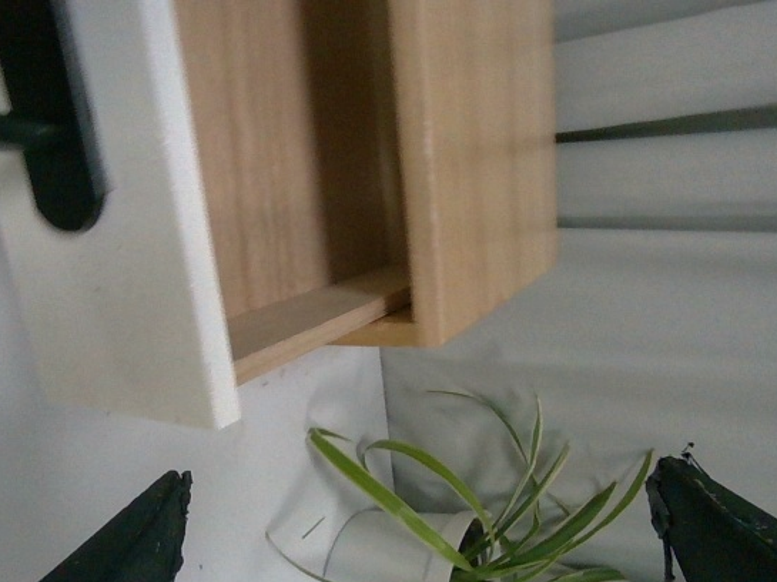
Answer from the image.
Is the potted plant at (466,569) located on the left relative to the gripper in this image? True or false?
false

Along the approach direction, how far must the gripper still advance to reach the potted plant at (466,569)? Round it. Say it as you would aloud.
twenty-five centimetres

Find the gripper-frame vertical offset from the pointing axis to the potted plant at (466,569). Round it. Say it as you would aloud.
down thirty-four centimetres

